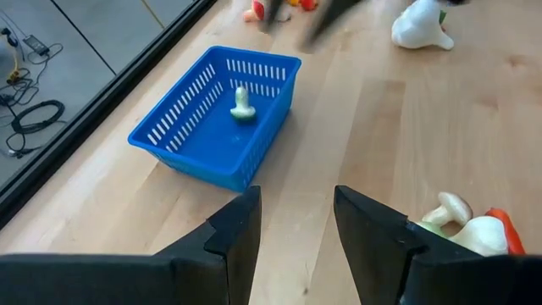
camera range to the point at (x=361, y=132)	28.6 cm.
camera-to-point at (x=253, y=127) distance	30.8 cm.
the point at (x=318, y=183) camera range	25.7 cm.
the point at (x=501, y=181) distance from viewpoint	23.5 cm.
additional distance the point at (x=267, y=133) beyond the point at (x=336, y=204)	15.0 cm.
the point at (x=110, y=28) distance from viewpoint	233.9 cm.
